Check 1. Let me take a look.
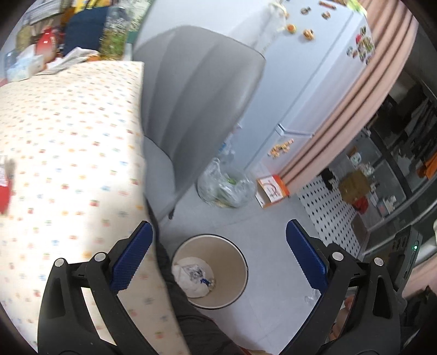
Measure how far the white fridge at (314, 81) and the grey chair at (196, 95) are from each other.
59.1 cm
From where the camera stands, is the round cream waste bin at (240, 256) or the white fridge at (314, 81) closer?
the round cream waste bin
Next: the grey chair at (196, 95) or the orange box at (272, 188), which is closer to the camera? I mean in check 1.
the grey chair
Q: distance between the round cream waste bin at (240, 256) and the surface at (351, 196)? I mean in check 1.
233.8 cm
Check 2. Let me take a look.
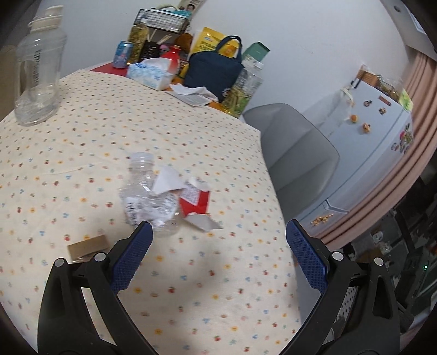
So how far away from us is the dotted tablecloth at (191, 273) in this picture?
17.1 cm
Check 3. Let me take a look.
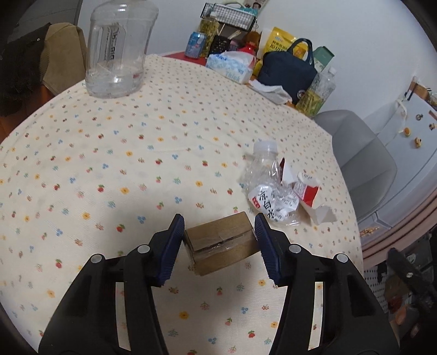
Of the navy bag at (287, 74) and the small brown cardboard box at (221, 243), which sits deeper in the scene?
the navy bag
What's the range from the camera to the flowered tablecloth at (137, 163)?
17.0 cm
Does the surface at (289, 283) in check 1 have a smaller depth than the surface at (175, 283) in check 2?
no
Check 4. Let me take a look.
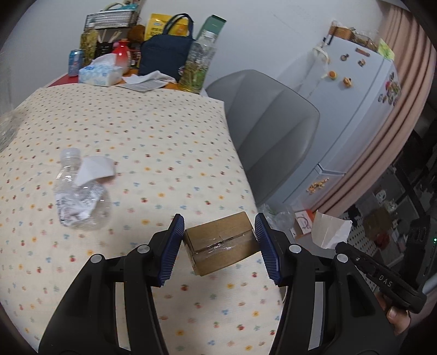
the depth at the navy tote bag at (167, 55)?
46.9 cm
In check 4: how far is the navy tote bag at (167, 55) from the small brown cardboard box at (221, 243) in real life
62.7 cm
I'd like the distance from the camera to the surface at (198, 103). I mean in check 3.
30.0 cm
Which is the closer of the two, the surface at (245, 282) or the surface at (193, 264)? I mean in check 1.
the surface at (245, 282)
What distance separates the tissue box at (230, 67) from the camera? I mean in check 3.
43.7 cm
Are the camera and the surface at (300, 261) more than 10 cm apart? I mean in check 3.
no
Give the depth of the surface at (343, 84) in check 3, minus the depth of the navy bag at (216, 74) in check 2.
14.8 cm
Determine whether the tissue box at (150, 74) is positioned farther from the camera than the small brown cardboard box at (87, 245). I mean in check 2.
yes
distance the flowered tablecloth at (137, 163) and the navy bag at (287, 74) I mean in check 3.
62.1 cm
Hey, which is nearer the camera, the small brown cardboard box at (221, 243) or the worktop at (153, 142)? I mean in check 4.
the small brown cardboard box
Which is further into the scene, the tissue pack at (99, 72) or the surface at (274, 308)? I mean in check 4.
the tissue pack at (99, 72)
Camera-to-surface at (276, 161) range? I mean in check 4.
52.7 cm
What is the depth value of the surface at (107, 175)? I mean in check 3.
14.7 cm
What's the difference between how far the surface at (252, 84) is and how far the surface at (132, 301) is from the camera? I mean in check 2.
40.4 cm
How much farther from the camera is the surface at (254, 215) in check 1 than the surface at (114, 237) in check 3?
104.3 cm
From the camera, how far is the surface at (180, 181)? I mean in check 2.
23.2 cm
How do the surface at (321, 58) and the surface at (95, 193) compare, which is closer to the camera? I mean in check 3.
the surface at (95, 193)
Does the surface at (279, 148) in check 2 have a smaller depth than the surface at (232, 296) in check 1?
no
